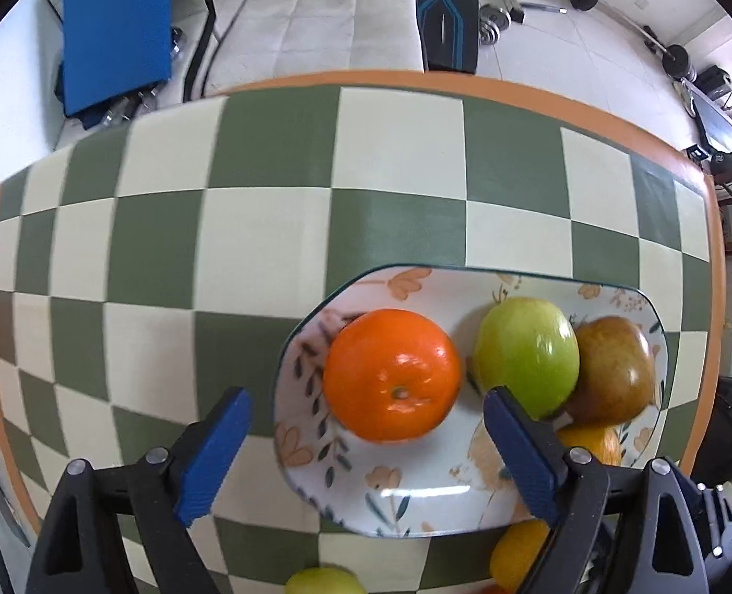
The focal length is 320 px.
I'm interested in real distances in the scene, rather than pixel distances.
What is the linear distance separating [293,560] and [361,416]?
16.6cm

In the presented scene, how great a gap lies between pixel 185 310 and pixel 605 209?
298 millimetres

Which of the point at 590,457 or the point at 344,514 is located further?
the point at 344,514

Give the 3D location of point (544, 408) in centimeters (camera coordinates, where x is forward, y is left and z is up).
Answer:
(12.7, -8.4, -5.2)

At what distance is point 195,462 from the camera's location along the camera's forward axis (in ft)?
0.222

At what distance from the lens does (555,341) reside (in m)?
0.123

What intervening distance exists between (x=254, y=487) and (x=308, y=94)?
0.851 feet

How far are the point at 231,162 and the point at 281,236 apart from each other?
6.1 centimetres

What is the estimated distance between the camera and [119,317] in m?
0.171

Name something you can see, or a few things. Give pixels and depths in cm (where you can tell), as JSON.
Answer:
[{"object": "red-brown apple", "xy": [612, 371], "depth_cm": 12.3}, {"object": "white sofa", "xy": [333, 19]}, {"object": "bright orange mandarin", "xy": [391, 373], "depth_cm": 12.1}, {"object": "floral white plate", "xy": [416, 513], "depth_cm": 15.9}, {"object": "green apple", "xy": [524, 355], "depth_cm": 12.5}, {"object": "yellow-orange orange", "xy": [589, 442]}]

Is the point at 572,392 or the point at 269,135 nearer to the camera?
the point at 572,392

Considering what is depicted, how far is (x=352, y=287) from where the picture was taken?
0.490ft

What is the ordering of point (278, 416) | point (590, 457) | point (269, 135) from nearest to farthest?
1. point (590, 457)
2. point (278, 416)
3. point (269, 135)

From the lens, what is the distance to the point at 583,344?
0.139m

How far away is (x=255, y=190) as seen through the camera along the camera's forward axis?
0.174m

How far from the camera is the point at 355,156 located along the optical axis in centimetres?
17.6

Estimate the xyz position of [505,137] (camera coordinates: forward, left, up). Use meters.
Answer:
(0.179, -0.093, 0.106)

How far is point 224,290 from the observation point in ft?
0.571
